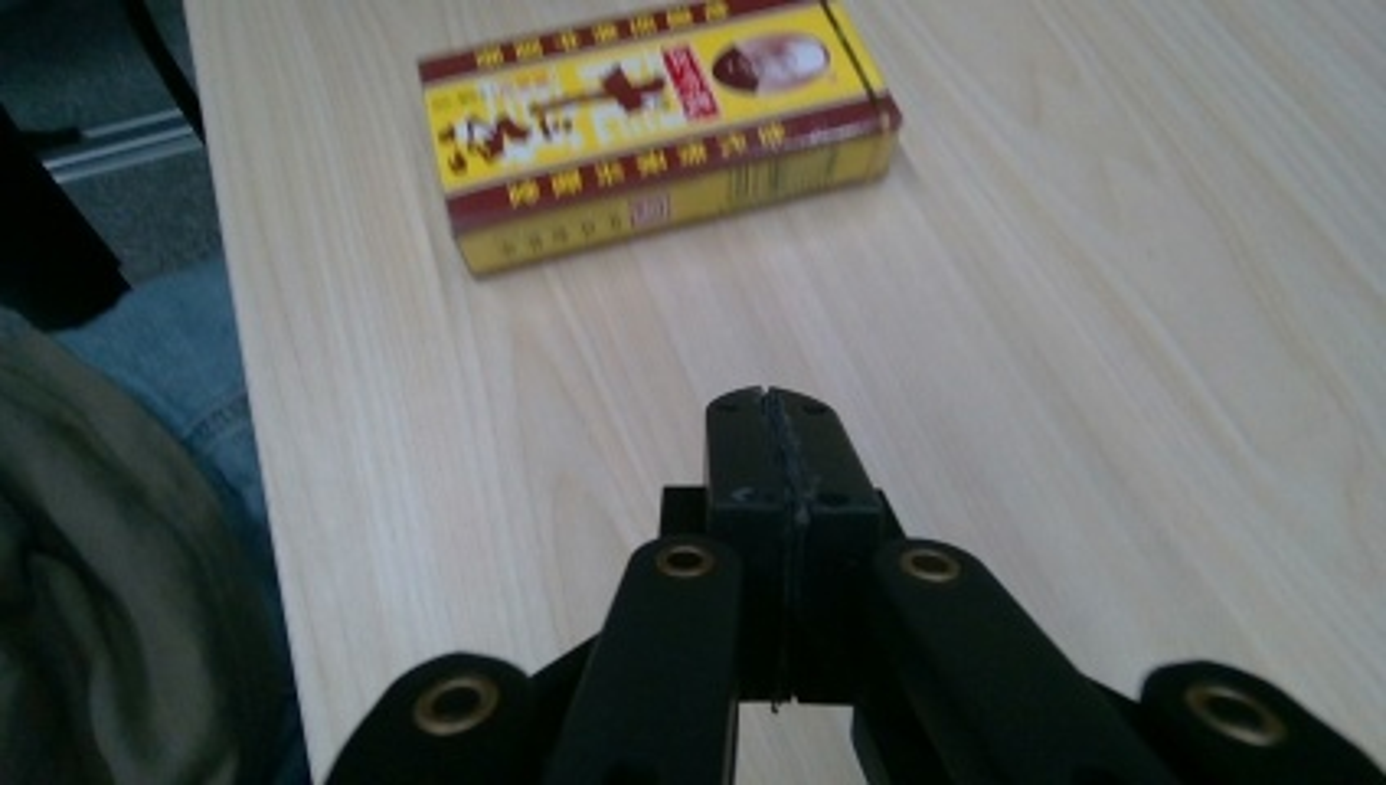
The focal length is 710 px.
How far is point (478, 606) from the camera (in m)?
0.161
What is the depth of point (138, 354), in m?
0.283
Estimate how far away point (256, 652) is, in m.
0.240
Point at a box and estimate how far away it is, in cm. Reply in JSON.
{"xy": [661, 119], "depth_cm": 18.4}
